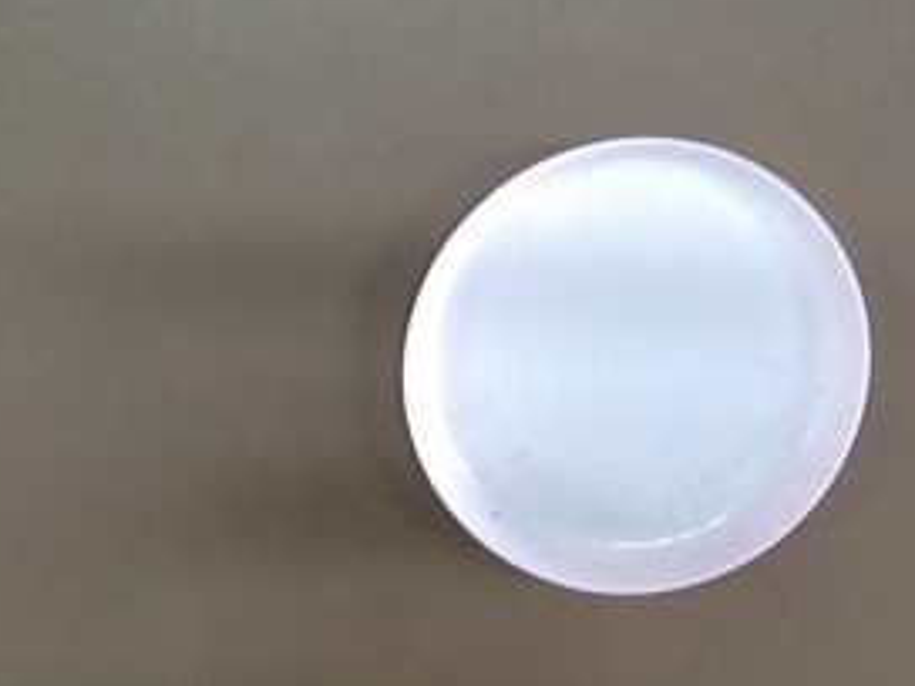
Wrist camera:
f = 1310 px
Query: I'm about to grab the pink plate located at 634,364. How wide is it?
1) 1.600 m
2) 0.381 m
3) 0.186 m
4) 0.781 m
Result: 3) 0.186 m
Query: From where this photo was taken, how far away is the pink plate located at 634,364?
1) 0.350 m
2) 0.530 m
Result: 2) 0.530 m
